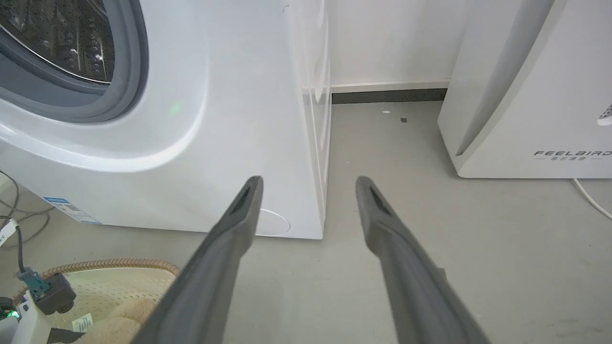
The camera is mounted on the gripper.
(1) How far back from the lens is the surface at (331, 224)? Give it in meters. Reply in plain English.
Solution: The depth of the surface at (331, 224) is 0.515 m.
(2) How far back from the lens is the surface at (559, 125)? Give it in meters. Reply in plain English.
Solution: The depth of the surface at (559, 125) is 0.385 m.
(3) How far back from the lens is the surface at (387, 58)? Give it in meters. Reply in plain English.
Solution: The depth of the surface at (387, 58) is 0.689 m.
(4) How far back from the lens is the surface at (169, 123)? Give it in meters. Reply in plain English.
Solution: The depth of the surface at (169, 123) is 0.297 m.
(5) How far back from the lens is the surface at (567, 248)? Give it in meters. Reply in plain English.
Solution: The depth of the surface at (567, 248) is 0.415 m.
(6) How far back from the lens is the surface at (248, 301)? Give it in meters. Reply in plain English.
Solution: The depth of the surface at (248, 301) is 0.432 m.
